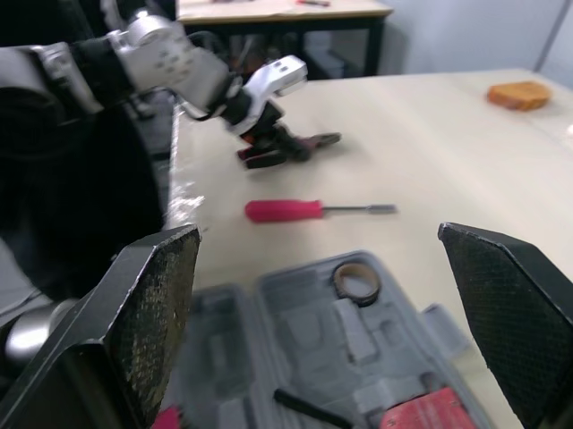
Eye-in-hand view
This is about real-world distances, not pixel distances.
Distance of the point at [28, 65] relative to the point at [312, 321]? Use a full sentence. distance from the point at [312, 321] to the point at [28, 65] is roughly 31.6 centimetres
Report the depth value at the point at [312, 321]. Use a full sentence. The point at [312, 321] lies at roughly 28.8 centimetres from the camera.
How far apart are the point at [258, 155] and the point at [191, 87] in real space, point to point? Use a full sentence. The point at [258, 155] and the point at [191, 87] are 12.7 centimetres apart.
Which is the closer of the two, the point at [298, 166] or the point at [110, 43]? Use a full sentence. Comparing the point at [298, 166] and the point at [110, 43], the smaller distance from the camera belongs to the point at [110, 43].
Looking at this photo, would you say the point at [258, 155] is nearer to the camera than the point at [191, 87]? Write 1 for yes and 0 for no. 0
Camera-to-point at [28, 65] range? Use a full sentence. The estimated depth of the point at [28, 65] from the camera is 28.7 centimetres.
